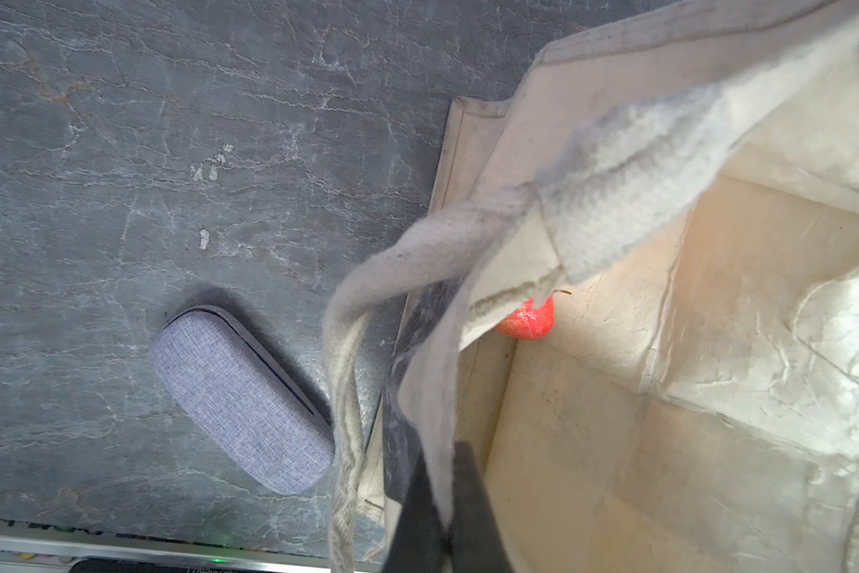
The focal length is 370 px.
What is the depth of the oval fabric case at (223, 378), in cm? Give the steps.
True size ≈ 15.8 cm
Opposite edges: (170, 321), (317, 480)
Apparent size = √((317 − 170)² + (480 − 321)²) = 217 px
Distance = focal length × true size ÷ apparent size = 370 × 15.8 ÷ 217 = 26.9 cm
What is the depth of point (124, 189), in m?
0.27
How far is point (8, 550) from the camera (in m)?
0.27
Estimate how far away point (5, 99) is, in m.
0.25
